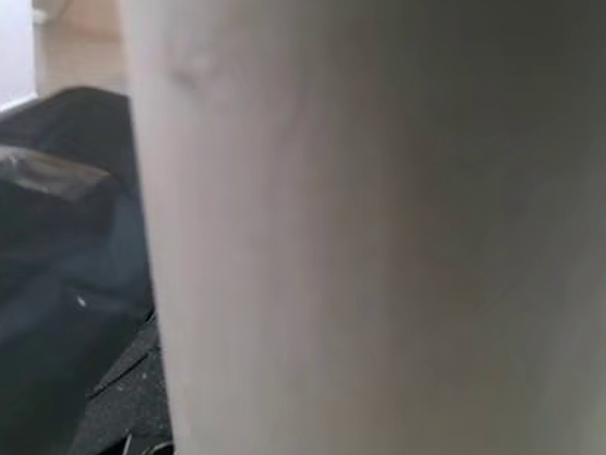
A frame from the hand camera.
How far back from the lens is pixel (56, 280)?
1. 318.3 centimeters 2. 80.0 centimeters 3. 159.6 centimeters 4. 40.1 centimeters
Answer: 4
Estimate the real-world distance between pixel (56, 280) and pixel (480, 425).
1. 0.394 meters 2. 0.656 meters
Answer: 1
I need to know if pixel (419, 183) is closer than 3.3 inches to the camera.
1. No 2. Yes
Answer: 2
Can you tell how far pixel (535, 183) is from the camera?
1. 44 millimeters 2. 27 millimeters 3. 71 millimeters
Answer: 1
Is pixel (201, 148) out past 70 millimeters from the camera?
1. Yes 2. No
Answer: 2
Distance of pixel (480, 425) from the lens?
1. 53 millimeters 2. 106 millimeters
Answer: 1
